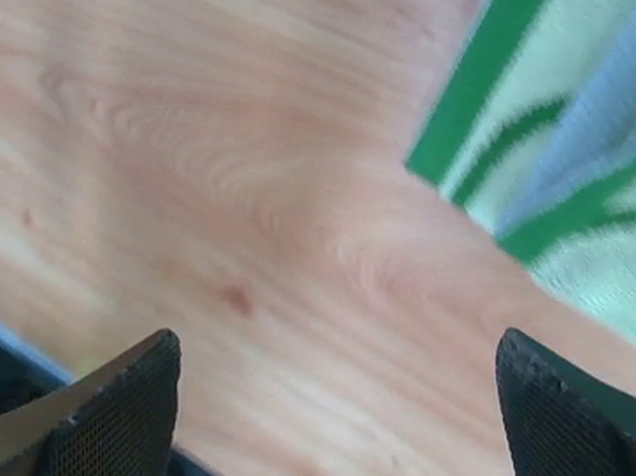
Prompt: Is the spot at pixel (11,18) further back in the scene than the spot at pixel (291,177)?
[A] Yes [B] No
Response: [A]

Prompt: Is the spot at pixel (440,473) further back in the scene than the spot at pixel (526,221)?
[A] No [B] Yes
Response: [B]

Prompt: Is the spot at pixel (179,212) further back in the scene than the spot at pixel (566,307)?
[A] Yes [B] No
Response: [A]

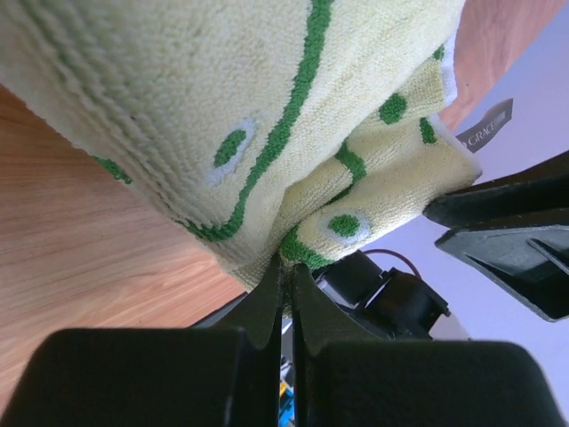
Prompt: Is the spot at pixel (444,67) further back in the scene than the spot at pixel (282,82)?
[A] No [B] Yes
Response: [B]

Prompt: Is the spot at pixel (416,189) further back in the scene than the spot at pixel (145,169)?
[A] No [B] Yes
Response: [B]

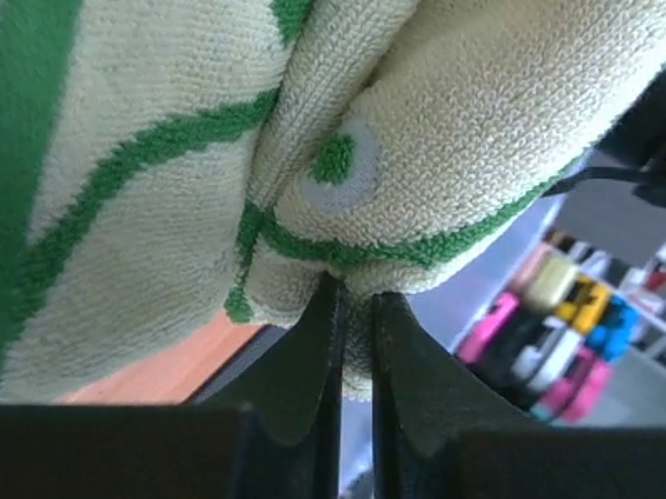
Prompt: Is the spot at pixel (142,239) further back in the scene than the spot at pixel (24,104)?
[A] No [B] Yes
Response: [B]

Prompt: Is the spot at pixel (533,359) further back in the scene than the spot at pixel (22,40)?
[A] Yes [B] No
Response: [A]

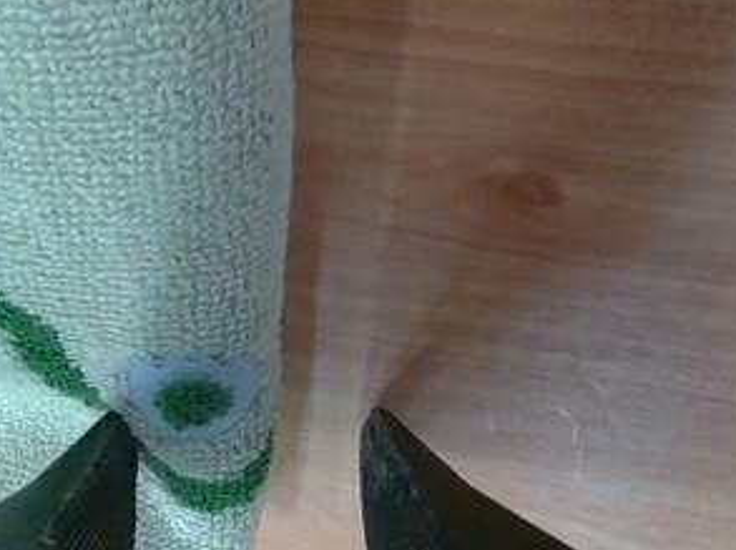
Prompt: Is the spot at pixel (33,511) further back in the scene than the spot at pixel (486,460)?
[A] Yes [B] No
Response: [B]

